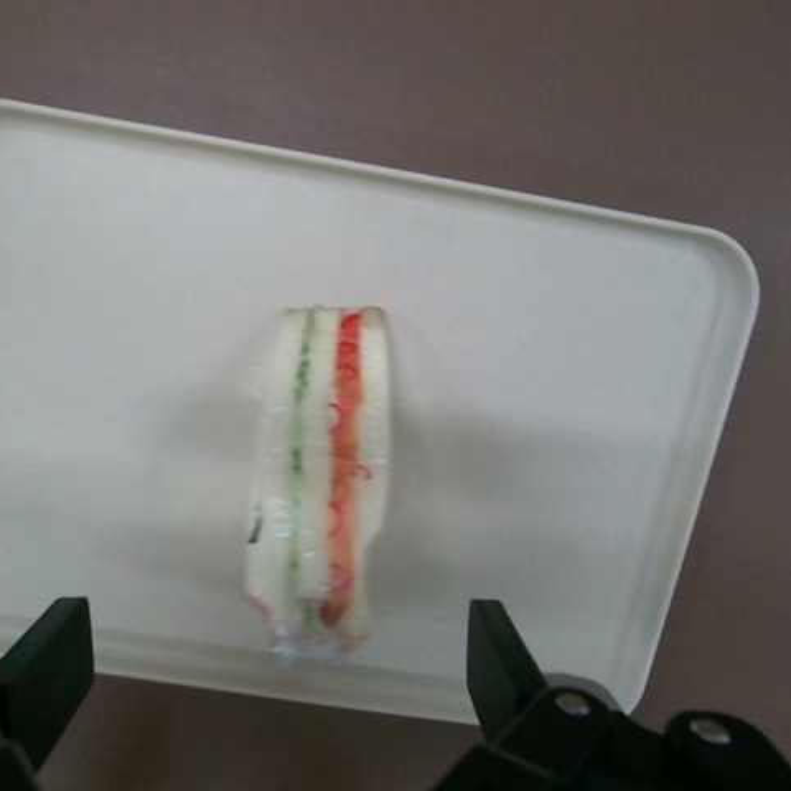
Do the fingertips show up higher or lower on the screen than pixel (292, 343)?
In the picture, the fingertips appear lower than pixel (292, 343).

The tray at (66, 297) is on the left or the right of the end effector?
Left, that's it.

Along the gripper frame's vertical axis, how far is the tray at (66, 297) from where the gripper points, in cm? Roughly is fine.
You'd move 8 centimeters up.

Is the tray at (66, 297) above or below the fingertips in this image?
The tray at (66, 297) appears above the fingertips in the image.

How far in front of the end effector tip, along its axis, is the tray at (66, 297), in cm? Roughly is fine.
15 centimeters or so.

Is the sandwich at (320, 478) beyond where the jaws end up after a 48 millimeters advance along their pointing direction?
Yes

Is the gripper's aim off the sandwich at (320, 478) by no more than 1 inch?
Yes

